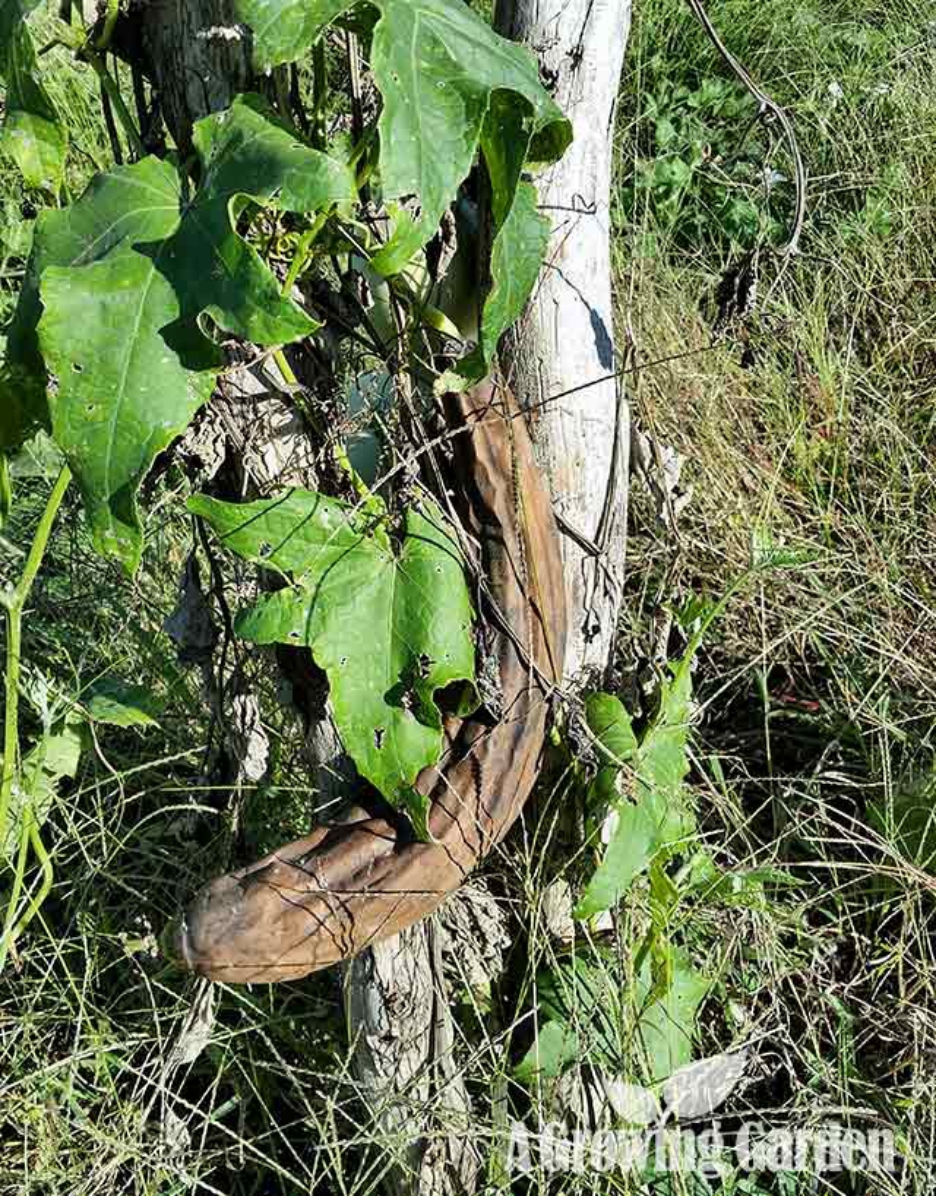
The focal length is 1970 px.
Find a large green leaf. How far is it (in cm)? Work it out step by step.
Position in the image: (364, 619)
Endpoints: (291, 493), (423, 826)
Size in pixels = √((423 − 291)² + (826 − 493)²) = 358 px
True size ≈ 20.6 cm
Depth = focal length × true size ÷ size in pixels = 1970 × 20.6 ÷ 358 = 113.4 cm
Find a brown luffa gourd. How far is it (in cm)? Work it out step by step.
Position in the image: (471, 766)
Endpoints: (296, 977), (528, 433)
Size in pixels = √((528 − 296)² + (977 − 433)²) = 591 px
True size ≈ 35.7 cm
Depth = focal length × true size ÷ size in pixels = 1970 × 35.7 ÷ 591 = 119.0 cm
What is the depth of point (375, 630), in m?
1.134
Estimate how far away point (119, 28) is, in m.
1.110
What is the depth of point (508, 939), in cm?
134.2
